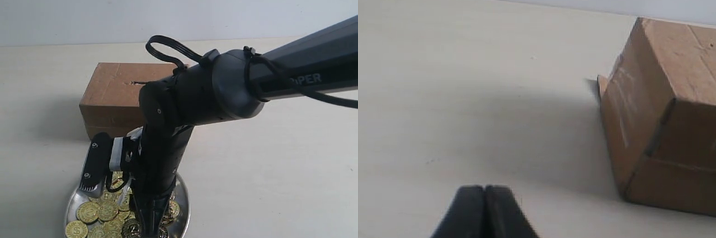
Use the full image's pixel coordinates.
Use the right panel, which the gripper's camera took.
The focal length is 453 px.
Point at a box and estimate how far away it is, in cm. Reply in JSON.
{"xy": [707, 120], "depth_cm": 31.5}
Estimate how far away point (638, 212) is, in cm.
36.2
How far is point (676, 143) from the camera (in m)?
0.329
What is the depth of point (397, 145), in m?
0.390
